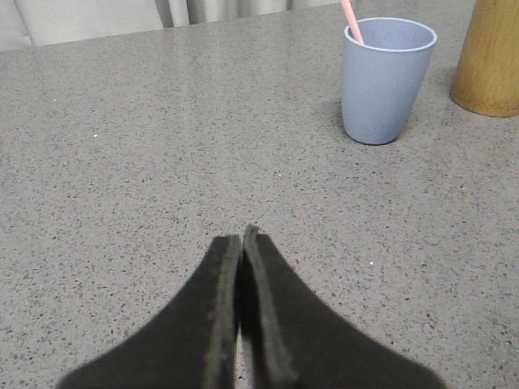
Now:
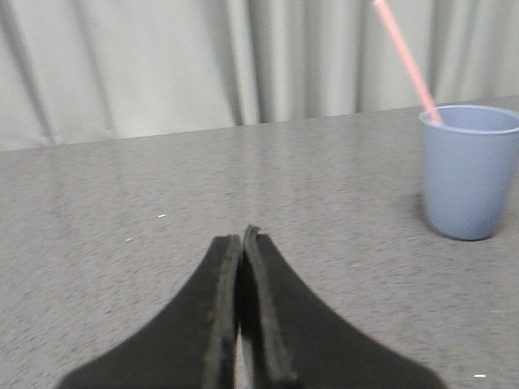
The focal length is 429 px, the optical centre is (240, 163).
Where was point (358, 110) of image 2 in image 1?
[288, 7]
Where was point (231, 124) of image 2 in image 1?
[159, 26]
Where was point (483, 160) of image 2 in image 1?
[392, 76]
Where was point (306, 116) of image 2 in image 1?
[237, 15]
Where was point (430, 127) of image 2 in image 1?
[350, 42]
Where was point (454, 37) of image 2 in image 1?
out of view
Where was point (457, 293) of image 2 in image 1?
[363, 194]
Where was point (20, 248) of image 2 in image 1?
out of view
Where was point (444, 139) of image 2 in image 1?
[359, 57]
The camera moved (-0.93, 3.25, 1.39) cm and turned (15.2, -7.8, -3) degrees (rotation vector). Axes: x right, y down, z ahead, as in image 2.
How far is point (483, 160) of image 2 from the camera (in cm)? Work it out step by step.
Same point in image 1: (392, 76)
Lens distortion: small
Without the rotation = (392, 76) rotated by (-15.2, 7.8, 3) degrees = (460, 199)
Shift in y = 199 - 160 = 39 px
Pixels from centre = 199 - 163 = 36 px
Depth = (focal length · move down - pixels from centre · move ahead) / shift = (429 · 3.25 - 36 · 1.39) / 39 = (1394.25 - 50.04) / 39 = 1344.21 / 39 = 34.5 cm
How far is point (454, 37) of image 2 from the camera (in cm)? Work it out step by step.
Same point in image 1: out of view, so can't triangulate
Depth ≈ 73.5 cm
